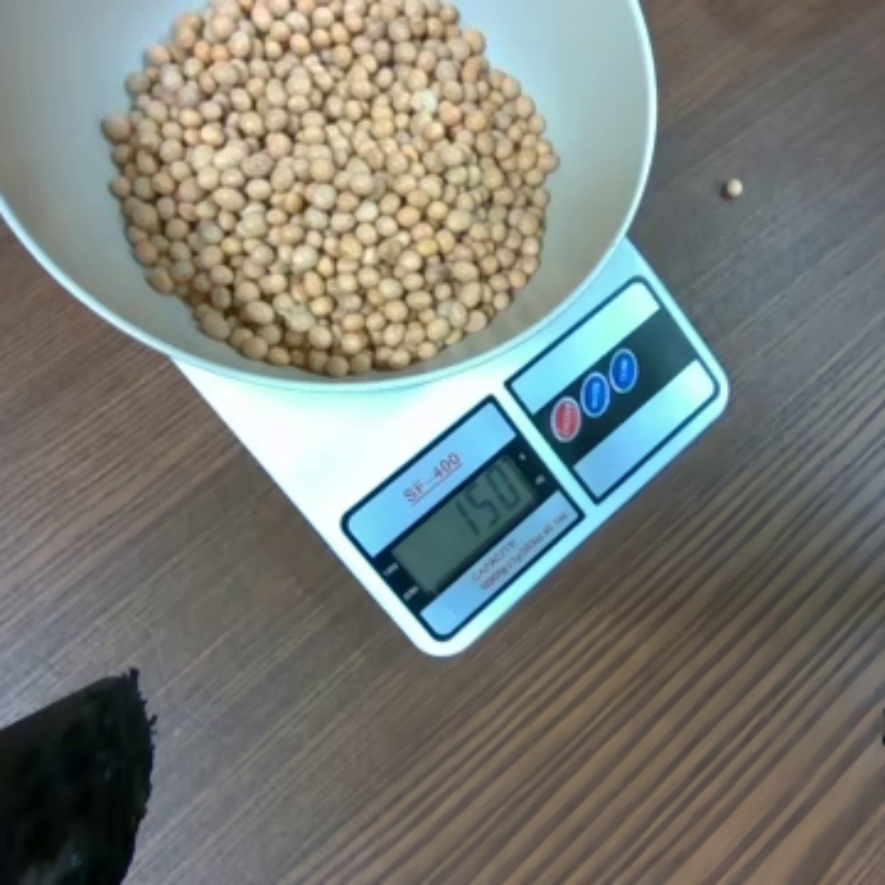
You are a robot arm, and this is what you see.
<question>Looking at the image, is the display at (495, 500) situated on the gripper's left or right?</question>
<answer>The display at (495, 500)? left.</answer>
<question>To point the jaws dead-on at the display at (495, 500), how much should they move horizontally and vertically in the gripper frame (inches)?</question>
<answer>Go 0.6 in left and 2.6 in down.</answer>
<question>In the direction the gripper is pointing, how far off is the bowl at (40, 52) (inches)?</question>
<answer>About 6.0 in along the axis.</answer>
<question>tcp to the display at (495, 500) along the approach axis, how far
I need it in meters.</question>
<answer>Estimated 0.169 m.</answer>
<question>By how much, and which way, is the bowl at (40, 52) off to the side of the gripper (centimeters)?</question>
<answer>Roughly 12.6 cm left for the bowl at (40, 52).</answer>
